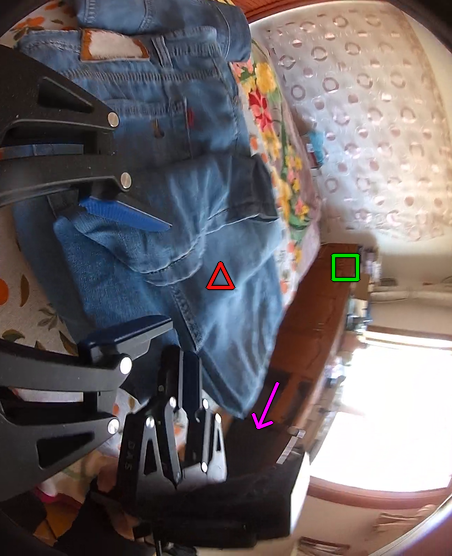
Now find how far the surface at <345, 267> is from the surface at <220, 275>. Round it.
192 cm.
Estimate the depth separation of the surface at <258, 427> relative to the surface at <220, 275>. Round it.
45 cm.
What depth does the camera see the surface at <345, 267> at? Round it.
172 cm.
